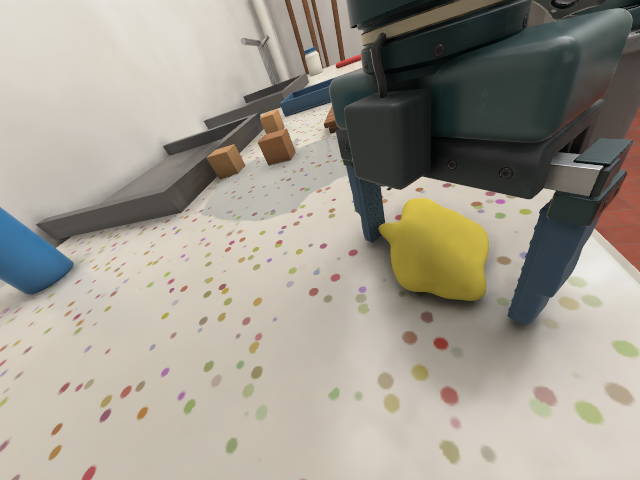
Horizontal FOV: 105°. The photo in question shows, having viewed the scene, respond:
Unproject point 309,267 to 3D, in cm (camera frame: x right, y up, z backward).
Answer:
(-1.0, -2.6, -23.1)

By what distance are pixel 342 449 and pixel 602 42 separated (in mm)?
184

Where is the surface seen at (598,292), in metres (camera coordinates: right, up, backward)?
(0.159, -0.030, -0.141)

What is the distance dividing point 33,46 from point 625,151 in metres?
1.008

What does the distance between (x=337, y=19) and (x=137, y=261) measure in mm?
2046

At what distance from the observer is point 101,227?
509 mm

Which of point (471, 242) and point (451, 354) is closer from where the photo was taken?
point (451, 354)

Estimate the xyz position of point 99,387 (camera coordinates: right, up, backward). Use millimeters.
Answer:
(-181, -121, -201)

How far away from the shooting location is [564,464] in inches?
3.88

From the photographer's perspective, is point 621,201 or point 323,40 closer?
point 621,201

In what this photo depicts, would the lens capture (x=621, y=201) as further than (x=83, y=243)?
Yes

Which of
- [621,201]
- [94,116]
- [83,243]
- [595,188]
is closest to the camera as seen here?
[595,188]

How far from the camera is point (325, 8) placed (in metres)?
1.831

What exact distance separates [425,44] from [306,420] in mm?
183

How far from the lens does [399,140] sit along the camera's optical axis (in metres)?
0.096

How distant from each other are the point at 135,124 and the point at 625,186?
2.199 m

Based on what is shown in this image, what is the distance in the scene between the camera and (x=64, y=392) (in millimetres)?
209

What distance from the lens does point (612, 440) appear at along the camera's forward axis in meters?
0.099

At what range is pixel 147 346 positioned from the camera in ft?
0.720

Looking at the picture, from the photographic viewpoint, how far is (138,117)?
0.794 metres

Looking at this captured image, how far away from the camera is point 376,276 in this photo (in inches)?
7.82

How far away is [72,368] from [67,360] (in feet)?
0.062

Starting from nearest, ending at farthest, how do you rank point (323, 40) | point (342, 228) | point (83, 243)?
point (342, 228)
point (83, 243)
point (323, 40)
